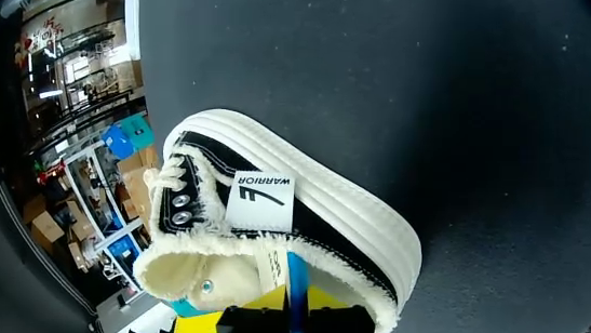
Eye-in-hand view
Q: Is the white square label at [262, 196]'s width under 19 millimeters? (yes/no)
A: No.
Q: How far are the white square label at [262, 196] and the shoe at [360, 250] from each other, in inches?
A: They're about 2.2 inches apart.
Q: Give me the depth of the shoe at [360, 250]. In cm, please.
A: About 10.5 centimeters.
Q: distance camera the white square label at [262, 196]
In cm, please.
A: The white square label at [262, 196] sits about 11.8 centimeters away.
